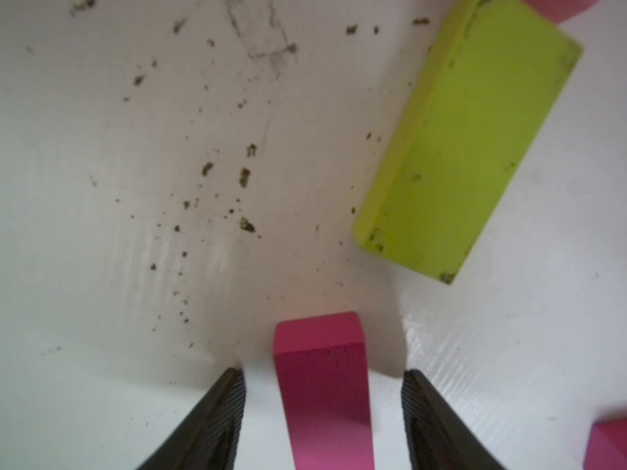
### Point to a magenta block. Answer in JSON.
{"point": [321, 387]}

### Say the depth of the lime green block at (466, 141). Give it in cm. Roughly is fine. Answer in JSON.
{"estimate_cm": 6}

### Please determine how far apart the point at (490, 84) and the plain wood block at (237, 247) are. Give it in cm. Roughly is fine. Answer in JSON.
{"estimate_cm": null}

